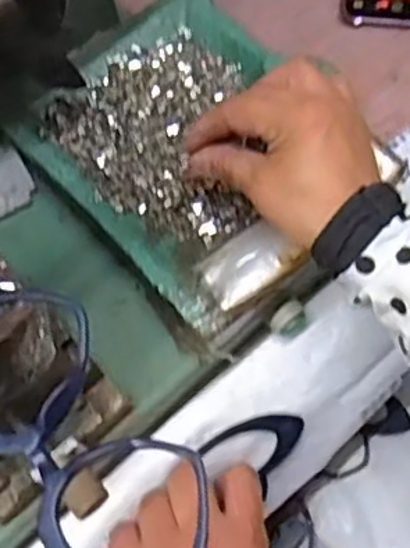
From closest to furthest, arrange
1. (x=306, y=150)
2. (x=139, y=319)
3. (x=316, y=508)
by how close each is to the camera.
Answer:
(x=306, y=150)
(x=139, y=319)
(x=316, y=508)

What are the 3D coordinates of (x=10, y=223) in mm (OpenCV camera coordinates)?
(-114, -31, 474)

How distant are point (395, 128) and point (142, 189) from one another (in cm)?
18.6

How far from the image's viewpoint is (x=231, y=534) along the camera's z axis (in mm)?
414

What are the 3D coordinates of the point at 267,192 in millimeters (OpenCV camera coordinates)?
(31, -41, 390)

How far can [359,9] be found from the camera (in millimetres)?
549

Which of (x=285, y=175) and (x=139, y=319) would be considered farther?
(x=139, y=319)

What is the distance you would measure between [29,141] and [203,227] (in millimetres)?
118

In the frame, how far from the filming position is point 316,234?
38.1 centimetres

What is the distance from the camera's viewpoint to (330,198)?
374 mm

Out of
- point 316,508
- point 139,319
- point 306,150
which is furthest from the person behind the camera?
point 316,508

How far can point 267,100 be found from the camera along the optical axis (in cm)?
38.6

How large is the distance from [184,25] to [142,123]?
0.081 metres

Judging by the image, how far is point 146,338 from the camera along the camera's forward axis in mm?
444

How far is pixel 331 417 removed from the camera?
1.595 ft

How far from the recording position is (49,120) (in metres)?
0.470

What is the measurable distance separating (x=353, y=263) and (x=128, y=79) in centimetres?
18.1

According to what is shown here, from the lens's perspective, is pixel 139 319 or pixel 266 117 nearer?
pixel 266 117

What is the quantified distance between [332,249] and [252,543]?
15.7 centimetres

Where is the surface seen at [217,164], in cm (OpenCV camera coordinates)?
(0.7, -5.8, 41.6)

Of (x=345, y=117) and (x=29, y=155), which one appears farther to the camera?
(x=29, y=155)

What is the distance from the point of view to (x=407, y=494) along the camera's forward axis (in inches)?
21.02

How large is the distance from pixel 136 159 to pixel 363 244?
0.146 metres
